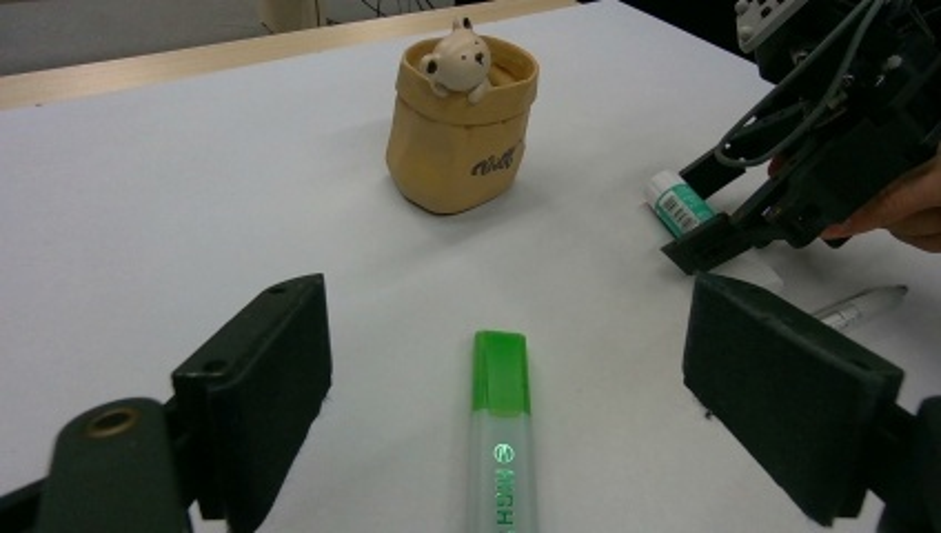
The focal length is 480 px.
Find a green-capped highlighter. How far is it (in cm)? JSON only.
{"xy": [500, 514], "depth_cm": 16.4}
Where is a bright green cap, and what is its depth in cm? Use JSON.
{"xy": [500, 376], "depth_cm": 20.2}
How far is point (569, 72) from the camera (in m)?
0.446
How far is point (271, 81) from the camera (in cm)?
37.3
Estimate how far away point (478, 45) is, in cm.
21.8
